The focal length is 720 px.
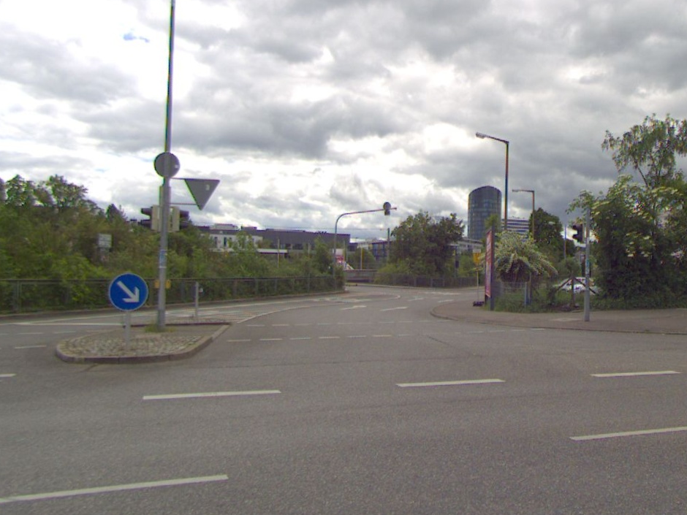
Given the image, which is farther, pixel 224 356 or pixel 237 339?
pixel 237 339

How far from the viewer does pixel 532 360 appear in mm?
11329

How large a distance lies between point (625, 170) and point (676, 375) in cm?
1530

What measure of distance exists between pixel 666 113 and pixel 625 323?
36.3 feet

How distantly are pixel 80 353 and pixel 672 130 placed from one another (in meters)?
21.1

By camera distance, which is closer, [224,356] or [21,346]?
[224,356]

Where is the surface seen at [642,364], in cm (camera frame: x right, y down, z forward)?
(464, 161, 1069)

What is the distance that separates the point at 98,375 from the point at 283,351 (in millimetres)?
3539

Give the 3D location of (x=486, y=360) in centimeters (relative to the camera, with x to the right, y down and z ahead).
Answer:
(230, 159, 1133)

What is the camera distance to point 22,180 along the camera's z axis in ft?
94.3

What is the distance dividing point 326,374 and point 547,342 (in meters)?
6.29

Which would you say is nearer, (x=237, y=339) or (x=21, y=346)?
(x=21, y=346)

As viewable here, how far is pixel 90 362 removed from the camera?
11244 mm

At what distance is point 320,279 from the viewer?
50.4 m

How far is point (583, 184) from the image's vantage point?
956 inches

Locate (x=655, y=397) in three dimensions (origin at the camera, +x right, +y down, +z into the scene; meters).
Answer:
(3.55, 1.54, 7.80)

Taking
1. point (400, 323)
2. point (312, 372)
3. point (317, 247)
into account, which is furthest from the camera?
point (317, 247)

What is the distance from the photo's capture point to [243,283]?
40.5 meters

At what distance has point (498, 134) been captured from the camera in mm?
43598

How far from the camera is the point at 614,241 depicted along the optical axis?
939 inches

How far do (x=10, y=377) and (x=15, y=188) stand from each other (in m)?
20.9

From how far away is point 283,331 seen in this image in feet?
56.1

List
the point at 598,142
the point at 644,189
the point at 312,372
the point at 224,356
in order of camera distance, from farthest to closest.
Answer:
1. the point at 598,142
2. the point at 644,189
3. the point at 224,356
4. the point at 312,372
